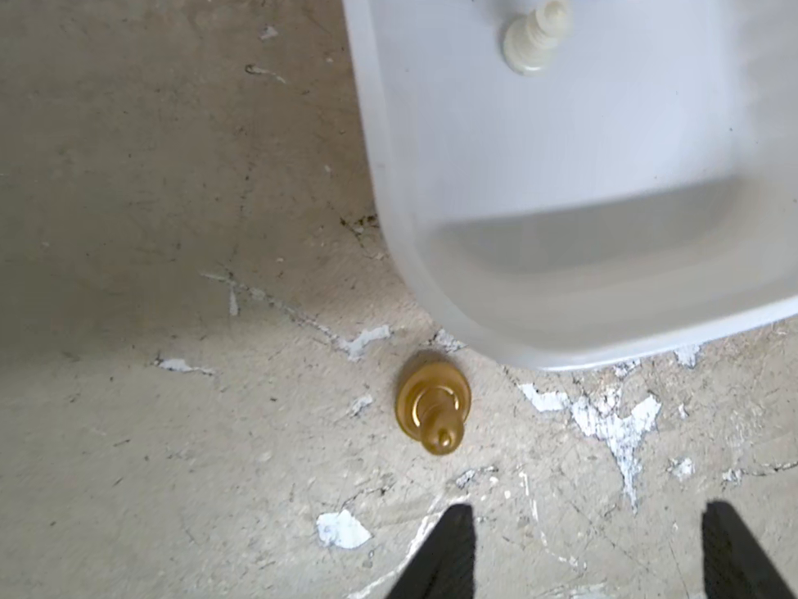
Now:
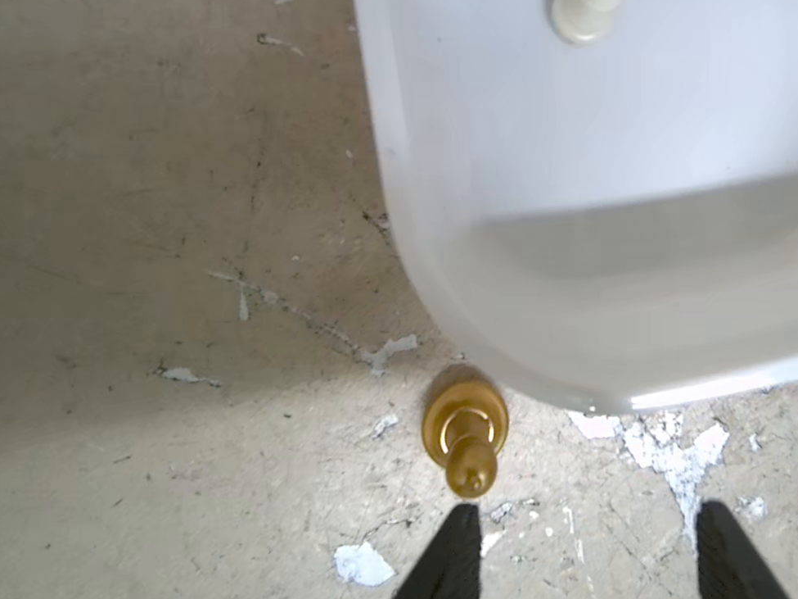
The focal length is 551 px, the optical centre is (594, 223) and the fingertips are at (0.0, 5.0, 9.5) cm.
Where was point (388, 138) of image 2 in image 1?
[378, 155]
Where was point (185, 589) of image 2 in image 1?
[180, 558]
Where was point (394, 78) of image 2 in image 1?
[384, 108]
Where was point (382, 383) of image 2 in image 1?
[358, 368]
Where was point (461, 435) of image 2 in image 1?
[430, 408]
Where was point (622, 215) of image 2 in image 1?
[566, 217]
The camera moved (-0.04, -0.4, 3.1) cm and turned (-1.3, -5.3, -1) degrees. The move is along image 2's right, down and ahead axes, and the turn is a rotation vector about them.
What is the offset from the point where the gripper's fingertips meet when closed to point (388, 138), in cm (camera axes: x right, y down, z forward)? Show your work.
In image 1: (378, 155)
Lens distortion: small
Corrected for the turn = (378, 155) rotated by (1.3, 5.3, 1) degrees = (436, 141)
Shift in x = 436 − 388 = 48 px
Pixels from centre = 436 − 594 = -158 px
Depth = (focal length × move right − pixels from centre × move ahead) / shift = (551 × (-0.04) − (-158) × 3.1) / 48 = (-22.04 − (-489.8)) / 48 = 467.76 / 48 = 9.7 cm
Right of the camera = (x − centre x) × depth / focal length = (388 − 594) × 9.7 / 551 = -3.6 cm
Down from the camera = (y − centre y) × depth / focal length = (138 − 223) × 9.7 / 551 = -1.5 cm
Offset = (right, down, depth) − fingertips = (-3.6, -1.5, 9.7) − (0.0, 5.0, 9.5) = (-3.6, -6.5, 0.2) cm
Between the fingers? no
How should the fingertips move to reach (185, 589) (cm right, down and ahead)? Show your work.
In image 1: (180, 558)
Lens distortion: small
Corrected for the turn = (180, 558) rotated by (1.3, 5.3, 1) degrees = (254, 515)
Shift in y = 515 − 589 = -74 px
Pixels from centre = 515 − 223 = 292 px
Depth = (focal length × move down − pixels from centre × move ahead) / shift = (551 × (-0.4) − 292 × 3.1) / (-74) = (-220.4 − 905.2) / (-74) = -1125.6 / (-74) = 15.2 cm
Right of the camera ≈ -11.3 cm
Down from the camera ≈ 9.5 cm
Offset = (right, down, depth) − fingertips = (-11.3, 9.5, 15.2) − (0.0, 5.0, 9.5) = (-11.3, 4.5, 5.7) cm
Between the fingers? no
